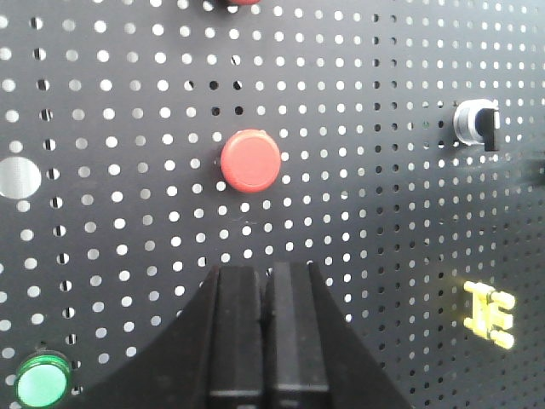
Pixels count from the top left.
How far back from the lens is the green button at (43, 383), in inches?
9 in
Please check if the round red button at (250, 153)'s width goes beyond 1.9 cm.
Yep
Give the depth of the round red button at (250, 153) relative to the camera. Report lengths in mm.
255 mm
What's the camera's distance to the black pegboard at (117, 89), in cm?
24 cm
